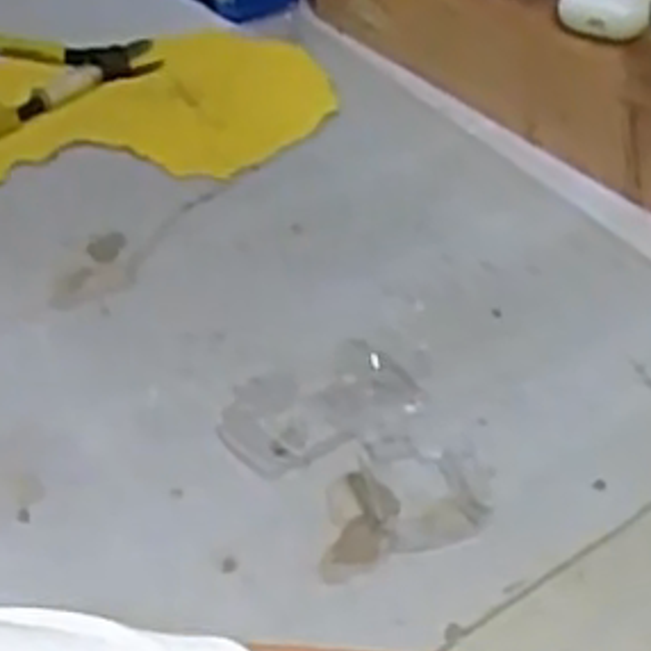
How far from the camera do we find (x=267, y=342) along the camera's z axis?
605 millimetres

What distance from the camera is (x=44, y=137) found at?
738mm

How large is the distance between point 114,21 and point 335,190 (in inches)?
8.09

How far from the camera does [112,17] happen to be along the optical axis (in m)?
0.824

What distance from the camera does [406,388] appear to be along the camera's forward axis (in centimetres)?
58.7

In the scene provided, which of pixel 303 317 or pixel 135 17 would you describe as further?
pixel 135 17

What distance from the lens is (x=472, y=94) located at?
795 millimetres

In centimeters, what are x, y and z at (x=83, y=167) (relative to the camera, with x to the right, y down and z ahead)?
(-12.0, -7.8, 71.9)

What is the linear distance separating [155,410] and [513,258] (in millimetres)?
191

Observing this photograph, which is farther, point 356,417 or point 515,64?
point 515,64

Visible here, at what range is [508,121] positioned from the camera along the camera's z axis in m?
0.774

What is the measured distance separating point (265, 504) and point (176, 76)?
11.96 inches

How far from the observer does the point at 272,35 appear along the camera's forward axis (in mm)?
833

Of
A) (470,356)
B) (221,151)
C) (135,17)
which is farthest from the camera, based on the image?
(135,17)

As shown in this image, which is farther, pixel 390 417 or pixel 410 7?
pixel 410 7

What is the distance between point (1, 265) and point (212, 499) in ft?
0.572

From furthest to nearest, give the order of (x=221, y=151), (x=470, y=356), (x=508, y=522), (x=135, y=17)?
(x=135, y=17)
(x=221, y=151)
(x=470, y=356)
(x=508, y=522)

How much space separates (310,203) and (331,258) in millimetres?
42

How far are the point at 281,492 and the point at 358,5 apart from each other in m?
0.353

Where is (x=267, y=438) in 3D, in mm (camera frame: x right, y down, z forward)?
(-23, 45, 573)

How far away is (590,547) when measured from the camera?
53.3 cm

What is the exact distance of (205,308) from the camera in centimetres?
62.7

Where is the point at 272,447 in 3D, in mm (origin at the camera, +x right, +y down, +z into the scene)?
(-21, 48, 570)
